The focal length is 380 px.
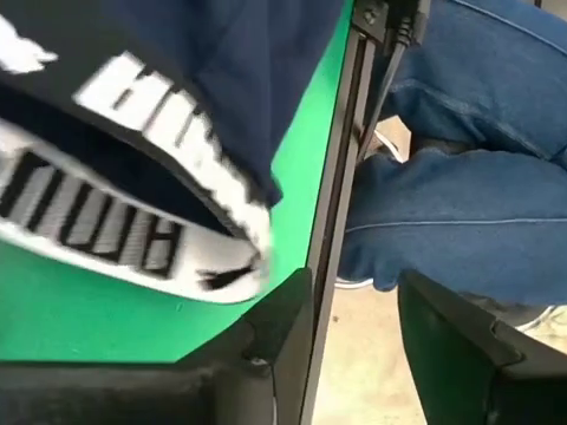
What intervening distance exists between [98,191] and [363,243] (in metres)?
0.292

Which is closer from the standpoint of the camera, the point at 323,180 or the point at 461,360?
the point at 461,360

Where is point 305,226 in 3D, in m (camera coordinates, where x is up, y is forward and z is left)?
(-0.007, 0.188, -0.011)

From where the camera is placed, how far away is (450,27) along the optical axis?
43.5 centimetres

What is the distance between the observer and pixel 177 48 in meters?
0.153

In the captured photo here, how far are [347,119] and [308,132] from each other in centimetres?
3.0

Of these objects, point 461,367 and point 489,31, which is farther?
point 489,31

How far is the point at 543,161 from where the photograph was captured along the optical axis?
0.488 meters

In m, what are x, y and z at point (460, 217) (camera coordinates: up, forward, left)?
(-0.006, 0.399, -0.191)

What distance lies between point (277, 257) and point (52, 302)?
89 millimetres

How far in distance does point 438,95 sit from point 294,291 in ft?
1.495

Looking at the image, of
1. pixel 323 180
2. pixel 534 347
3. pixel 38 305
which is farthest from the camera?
pixel 323 180

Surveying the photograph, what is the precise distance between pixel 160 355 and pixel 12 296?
0.055m

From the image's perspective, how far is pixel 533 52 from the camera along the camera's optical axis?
1.447 feet

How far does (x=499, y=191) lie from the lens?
1.386ft

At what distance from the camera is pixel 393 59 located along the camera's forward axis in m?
0.187

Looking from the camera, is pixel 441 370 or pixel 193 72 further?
pixel 193 72

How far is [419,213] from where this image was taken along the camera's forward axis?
0.393 meters

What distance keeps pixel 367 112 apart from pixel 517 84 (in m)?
0.352

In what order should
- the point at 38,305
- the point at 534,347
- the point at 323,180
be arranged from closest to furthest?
the point at 534,347
the point at 38,305
the point at 323,180

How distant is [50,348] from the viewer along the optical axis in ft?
0.449

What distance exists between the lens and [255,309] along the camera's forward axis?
7.6cm

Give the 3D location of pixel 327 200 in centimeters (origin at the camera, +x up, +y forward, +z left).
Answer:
(0.6, 19.6, -2.3)
